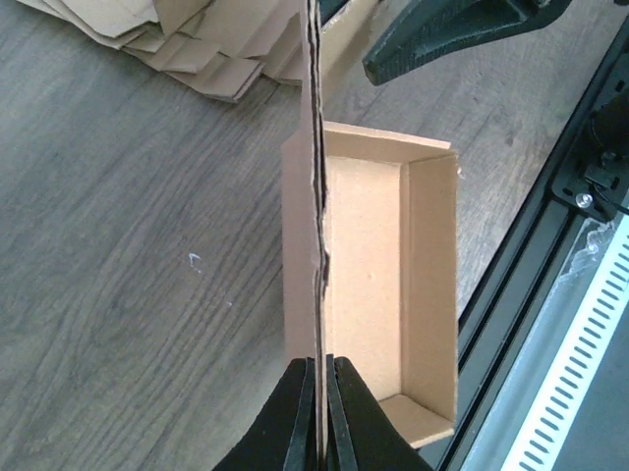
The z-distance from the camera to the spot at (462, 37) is 13.8 centimetres.
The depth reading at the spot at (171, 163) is 42.6 centimetres.
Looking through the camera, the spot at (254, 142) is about 43.0 centimetres away.
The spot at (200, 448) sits 35.9 centimetres from the camera.
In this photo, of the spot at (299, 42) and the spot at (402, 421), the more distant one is the spot at (299, 42).
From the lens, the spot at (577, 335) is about 37.5 centimetres away.
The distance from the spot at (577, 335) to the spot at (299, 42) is 43.1 centimetres.
